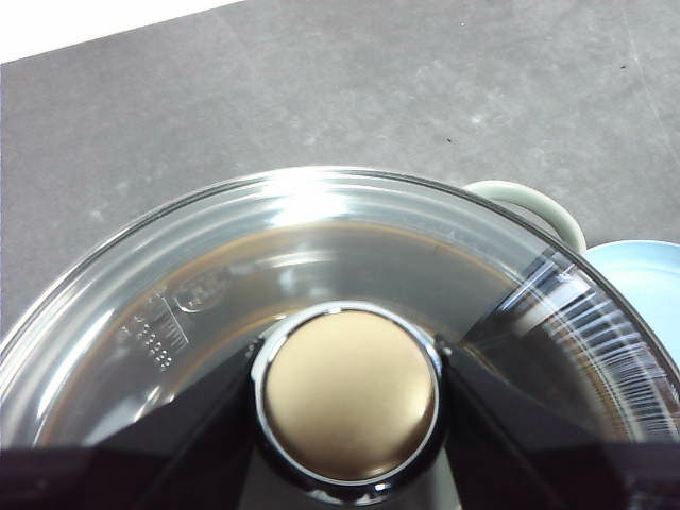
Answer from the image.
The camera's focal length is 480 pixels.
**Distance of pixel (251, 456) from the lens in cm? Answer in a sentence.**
The camera sees pixel (251, 456) at a depth of 11 cm.

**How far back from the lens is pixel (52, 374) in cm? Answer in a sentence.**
The estimated depth of pixel (52, 374) from the camera is 16 cm.

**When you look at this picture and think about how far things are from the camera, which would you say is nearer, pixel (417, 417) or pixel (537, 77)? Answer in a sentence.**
Out of pixel (417, 417) and pixel (537, 77), closest to the camera is pixel (417, 417).

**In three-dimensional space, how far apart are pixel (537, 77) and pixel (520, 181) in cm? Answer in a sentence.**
The straight-line distance between pixel (537, 77) and pixel (520, 181) is 15 cm.

